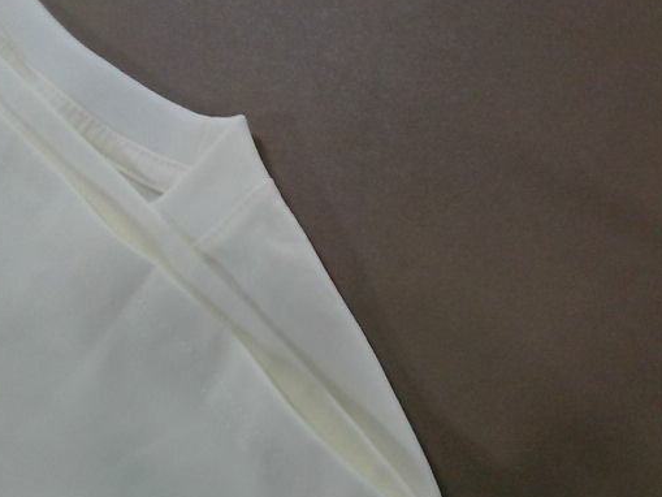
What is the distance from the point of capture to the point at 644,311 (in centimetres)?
15.3

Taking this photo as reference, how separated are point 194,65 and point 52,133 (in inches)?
2.22

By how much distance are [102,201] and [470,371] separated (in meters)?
0.128

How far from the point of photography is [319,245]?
177 mm

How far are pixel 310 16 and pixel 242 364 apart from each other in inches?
4.34

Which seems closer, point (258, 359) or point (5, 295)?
point (258, 359)

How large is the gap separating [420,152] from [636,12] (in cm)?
6.9

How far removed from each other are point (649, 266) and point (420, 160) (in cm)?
6.5

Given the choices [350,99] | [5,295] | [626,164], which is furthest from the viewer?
[5,295]

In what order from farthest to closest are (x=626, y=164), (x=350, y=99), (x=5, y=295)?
(x=5, y=295) → (x=350, y=99) → (x=626, y=164)

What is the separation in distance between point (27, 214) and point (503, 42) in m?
0.164

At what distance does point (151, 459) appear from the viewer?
18.0 centimetres

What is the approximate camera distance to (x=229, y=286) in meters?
0.181

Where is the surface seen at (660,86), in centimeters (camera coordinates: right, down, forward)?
(8.7, -4.3, 15.9)

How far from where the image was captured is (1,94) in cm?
21.1

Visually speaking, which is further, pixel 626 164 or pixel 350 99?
pixel 350 99

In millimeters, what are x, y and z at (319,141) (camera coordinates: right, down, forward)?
(-4, -33, 182)

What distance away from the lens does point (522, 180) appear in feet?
0.541

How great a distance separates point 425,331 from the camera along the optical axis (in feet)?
0.543

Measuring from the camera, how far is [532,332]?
159mm

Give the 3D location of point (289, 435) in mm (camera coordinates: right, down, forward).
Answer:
(-12, 52, 170)

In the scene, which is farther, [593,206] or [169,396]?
[169,396]

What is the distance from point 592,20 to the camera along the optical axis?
0.545 feet
